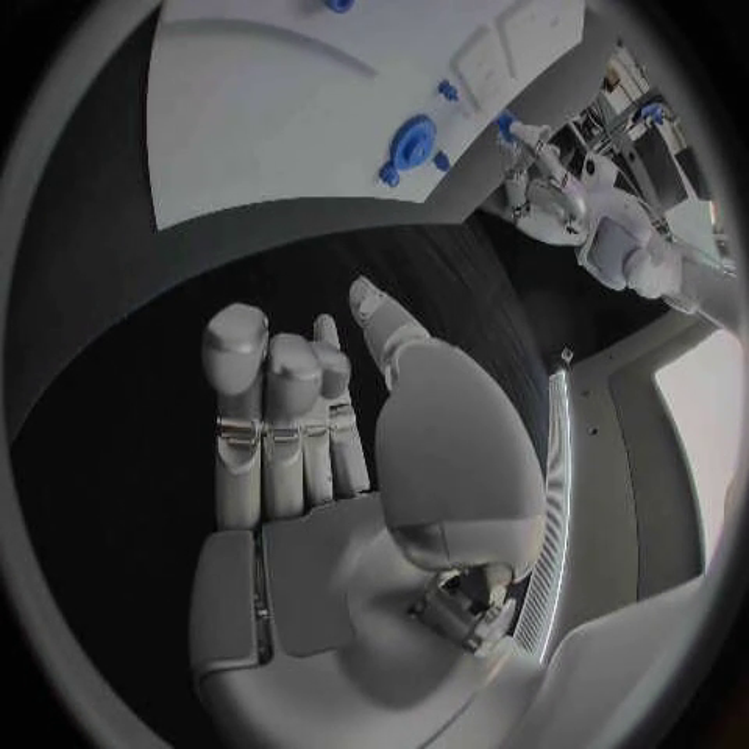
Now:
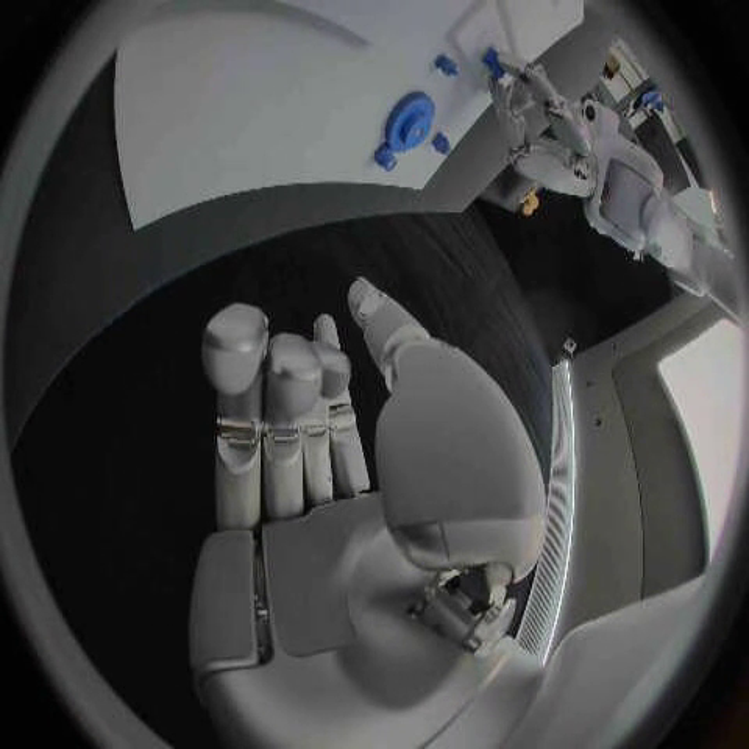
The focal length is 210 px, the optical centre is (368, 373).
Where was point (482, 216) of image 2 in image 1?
[481, 225]
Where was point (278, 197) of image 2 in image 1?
[291, 208]
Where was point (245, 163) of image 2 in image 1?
[265, 177]
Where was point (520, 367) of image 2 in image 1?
[517, 376]
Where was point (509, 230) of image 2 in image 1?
[507, 240]
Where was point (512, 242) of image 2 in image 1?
[511, 252]
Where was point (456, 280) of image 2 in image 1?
[455, 288]
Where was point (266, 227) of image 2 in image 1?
[278, 234]
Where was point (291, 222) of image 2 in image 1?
[301, 231]
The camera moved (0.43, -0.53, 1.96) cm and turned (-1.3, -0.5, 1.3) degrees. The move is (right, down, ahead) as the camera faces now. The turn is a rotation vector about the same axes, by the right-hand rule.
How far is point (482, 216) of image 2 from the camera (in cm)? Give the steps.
Match in image 1: (481, 225)
Lens distortion: too large to triangulate
Estimated depth ≈ 191.7 cm
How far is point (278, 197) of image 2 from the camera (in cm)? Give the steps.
Match in image 1: (291, 208)
Lens distortion: too large to triangulate
Estimated depth ≈ 16.8 cm
